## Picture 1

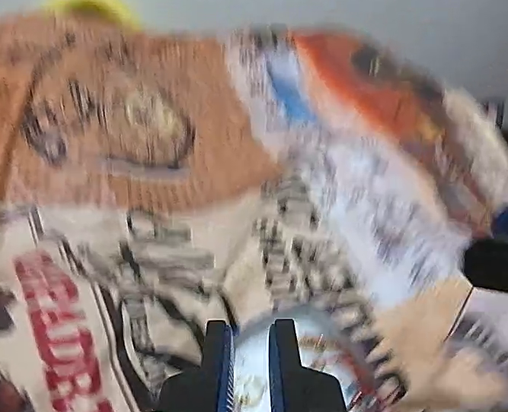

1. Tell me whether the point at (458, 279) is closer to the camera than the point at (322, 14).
yes
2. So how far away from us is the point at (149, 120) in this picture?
That's 548 mm.
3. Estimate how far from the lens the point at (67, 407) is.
Roughly 235 mm from the viewpoint.
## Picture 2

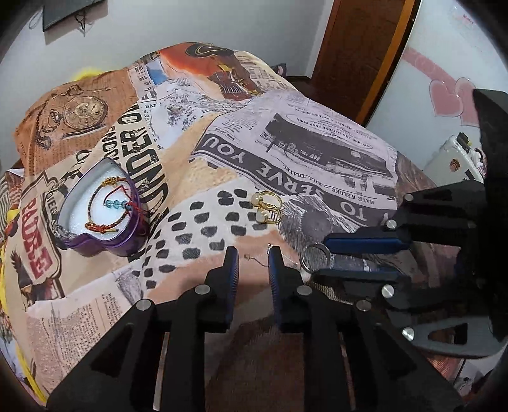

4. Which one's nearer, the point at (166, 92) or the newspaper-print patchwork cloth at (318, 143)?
The closer one is the newspaper-print patchwork cloth at (318, 143).
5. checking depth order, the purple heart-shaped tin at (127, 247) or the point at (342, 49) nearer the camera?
It's the purple heart-shaped tin at (127, 247).
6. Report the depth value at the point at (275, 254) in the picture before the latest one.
Depth: 356 mm.
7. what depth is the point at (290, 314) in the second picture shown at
67 mm, roughly.
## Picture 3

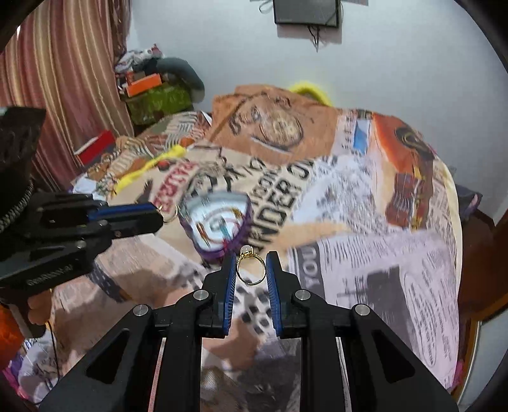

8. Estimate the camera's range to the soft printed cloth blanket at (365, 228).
Somewhere near 225 mm.
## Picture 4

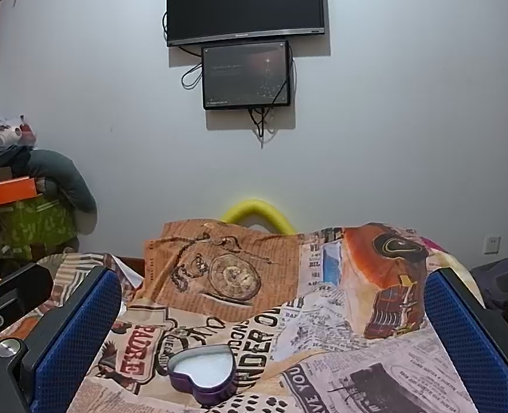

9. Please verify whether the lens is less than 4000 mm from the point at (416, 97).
yes
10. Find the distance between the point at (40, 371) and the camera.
Somewhere near 69 mm.
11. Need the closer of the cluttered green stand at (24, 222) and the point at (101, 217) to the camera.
The cluttered green stand at (24, 222) is the nearer one.
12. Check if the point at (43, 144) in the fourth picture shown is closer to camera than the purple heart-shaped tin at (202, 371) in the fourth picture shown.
no
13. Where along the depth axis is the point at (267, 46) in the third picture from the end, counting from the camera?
Roughly 1283 mm from the viewpoint.
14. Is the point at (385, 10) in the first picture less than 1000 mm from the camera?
no
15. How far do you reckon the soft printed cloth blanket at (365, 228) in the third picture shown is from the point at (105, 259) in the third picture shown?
376 mm
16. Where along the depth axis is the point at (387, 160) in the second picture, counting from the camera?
It's 225 mm away.
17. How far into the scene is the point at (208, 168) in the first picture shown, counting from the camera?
That's 556 mm.
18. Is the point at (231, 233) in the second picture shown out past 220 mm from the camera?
no
